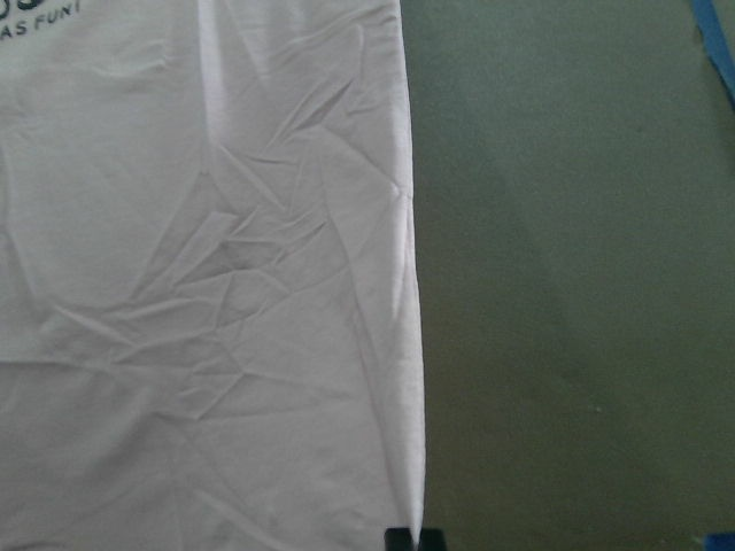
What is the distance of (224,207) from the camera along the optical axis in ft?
0.894

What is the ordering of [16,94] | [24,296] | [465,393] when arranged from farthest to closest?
[16,94] > [24,296] > [465,393]

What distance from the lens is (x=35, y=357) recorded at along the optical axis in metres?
0.270

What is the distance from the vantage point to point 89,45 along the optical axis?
31.2 centimetres

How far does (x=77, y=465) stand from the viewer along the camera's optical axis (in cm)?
25.4

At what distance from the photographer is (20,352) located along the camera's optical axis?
27.2cm

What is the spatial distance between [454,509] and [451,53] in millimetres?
218

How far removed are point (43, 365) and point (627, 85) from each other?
1.048 ft

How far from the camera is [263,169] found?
0.274 meters

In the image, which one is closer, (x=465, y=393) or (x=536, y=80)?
(x=465, y=393)

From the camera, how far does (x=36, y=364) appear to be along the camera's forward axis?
0.884 feet

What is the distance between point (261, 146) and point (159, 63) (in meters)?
0.085

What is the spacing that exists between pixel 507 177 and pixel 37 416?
25.8 centimetres

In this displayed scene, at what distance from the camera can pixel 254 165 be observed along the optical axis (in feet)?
0.903

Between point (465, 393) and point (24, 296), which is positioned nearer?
point (465, 393)

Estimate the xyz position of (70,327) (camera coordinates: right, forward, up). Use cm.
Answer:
(-15.2, 27.1, -2.8)

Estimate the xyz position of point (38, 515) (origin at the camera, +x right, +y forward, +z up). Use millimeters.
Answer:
(-157, 251, -115)

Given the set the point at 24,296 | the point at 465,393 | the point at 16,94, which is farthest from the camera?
the point at 16,94

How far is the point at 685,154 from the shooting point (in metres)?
0.240

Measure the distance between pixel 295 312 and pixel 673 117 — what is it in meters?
0.198

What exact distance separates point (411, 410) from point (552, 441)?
7.5cm

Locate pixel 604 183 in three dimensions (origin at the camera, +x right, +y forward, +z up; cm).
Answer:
(10.8, 24.3, 4.2)
